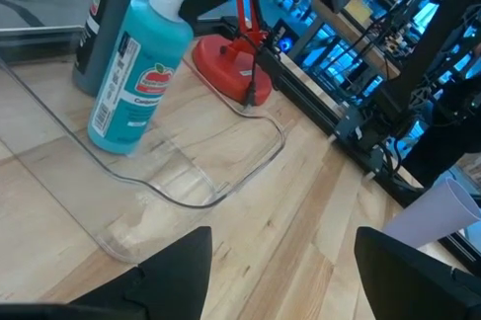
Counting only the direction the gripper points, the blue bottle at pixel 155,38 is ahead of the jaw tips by 15cm.
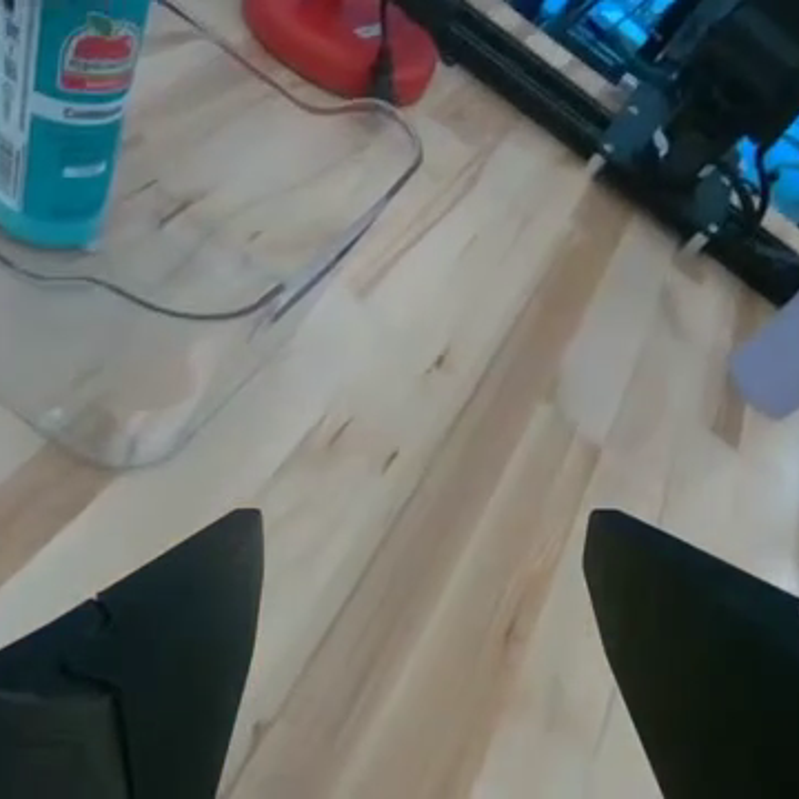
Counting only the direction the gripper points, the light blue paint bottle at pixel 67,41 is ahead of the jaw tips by 17cm.
